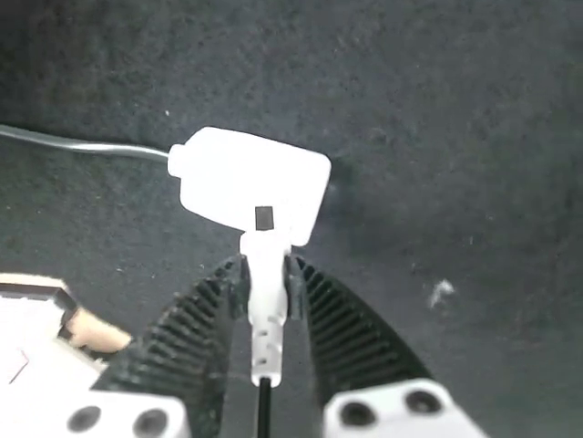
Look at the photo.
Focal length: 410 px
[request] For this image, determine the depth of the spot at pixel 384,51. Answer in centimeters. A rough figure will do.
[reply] 13 cm.
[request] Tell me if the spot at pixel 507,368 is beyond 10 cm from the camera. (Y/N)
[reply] Y.
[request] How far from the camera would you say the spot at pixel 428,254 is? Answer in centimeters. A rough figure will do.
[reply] 17 cm.
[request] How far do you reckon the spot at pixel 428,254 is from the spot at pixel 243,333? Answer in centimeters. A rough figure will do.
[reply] 10 cm.
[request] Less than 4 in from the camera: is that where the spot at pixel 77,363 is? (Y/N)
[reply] N.
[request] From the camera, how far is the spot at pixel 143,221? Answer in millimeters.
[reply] 180 mm.
